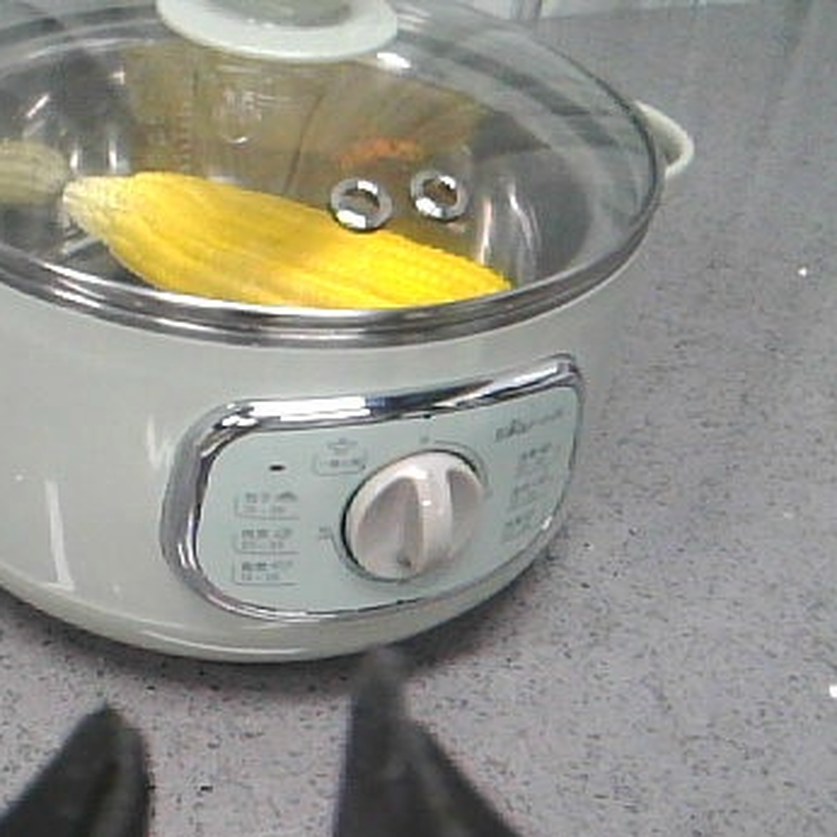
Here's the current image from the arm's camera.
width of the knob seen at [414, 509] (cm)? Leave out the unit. 3.9
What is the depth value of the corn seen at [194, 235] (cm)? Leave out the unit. 41.1
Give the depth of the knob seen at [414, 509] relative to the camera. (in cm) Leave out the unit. 30.6
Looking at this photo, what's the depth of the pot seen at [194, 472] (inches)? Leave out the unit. 11.8
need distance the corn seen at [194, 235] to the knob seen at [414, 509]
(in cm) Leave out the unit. 15.6
